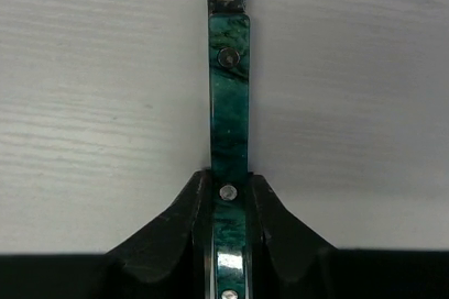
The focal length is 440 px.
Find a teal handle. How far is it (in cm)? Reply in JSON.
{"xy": [228, 30], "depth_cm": 12.6}
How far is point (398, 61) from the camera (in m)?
0.14
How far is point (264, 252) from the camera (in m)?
0.08
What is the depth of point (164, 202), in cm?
15.4
